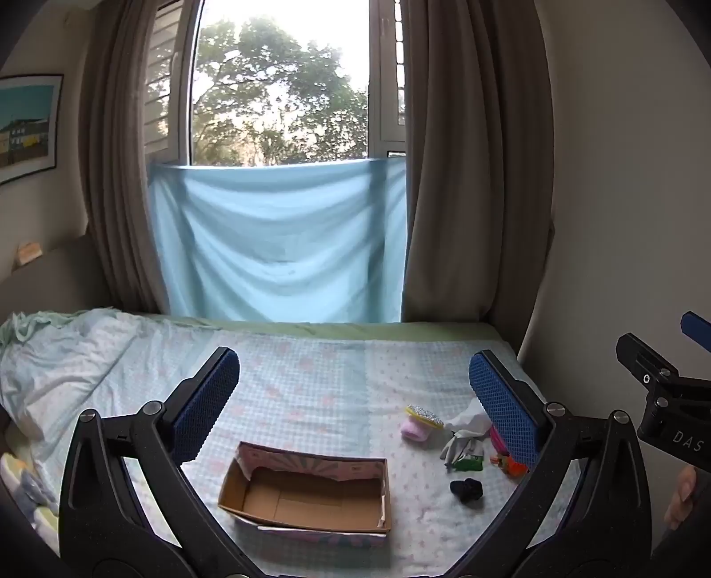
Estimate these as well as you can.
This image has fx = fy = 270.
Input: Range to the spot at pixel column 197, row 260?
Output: 47.3 inches.
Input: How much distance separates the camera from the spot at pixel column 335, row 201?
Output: 43.6 inches.
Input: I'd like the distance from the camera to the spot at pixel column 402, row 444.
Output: 22.6 inches.
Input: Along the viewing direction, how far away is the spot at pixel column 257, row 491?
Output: 16.9 inches.
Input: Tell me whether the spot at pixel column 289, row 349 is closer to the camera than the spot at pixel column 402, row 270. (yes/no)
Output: Yes.
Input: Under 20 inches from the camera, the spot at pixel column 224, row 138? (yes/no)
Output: No.
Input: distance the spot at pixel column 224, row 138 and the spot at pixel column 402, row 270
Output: 39.9 inches.
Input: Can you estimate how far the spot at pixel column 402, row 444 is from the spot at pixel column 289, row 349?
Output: 19.8 inches.
